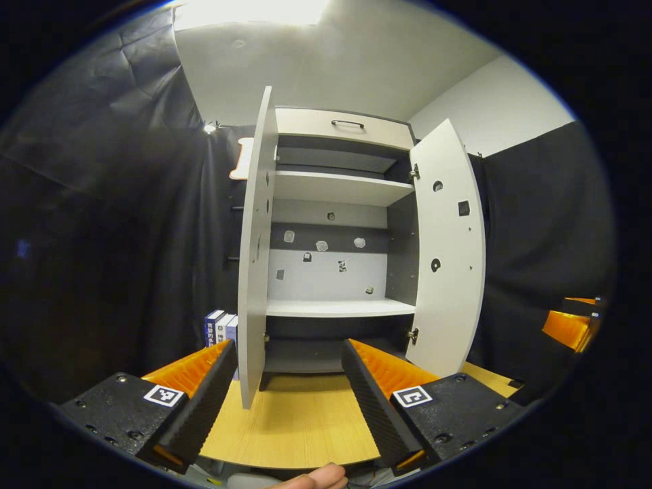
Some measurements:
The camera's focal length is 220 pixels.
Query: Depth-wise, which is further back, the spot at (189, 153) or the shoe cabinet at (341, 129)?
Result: spot at (189, 153)
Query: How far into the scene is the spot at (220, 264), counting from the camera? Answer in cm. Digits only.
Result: 94.5
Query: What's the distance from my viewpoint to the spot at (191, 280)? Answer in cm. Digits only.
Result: 86.0
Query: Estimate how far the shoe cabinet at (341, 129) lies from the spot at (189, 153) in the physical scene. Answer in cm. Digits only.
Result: 72.0
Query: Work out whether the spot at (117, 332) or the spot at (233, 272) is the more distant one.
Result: spot at (233, 272)
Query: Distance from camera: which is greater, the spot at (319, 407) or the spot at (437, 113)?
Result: spot at (437, 113)
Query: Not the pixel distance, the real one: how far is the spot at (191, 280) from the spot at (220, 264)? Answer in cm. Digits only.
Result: 17.2
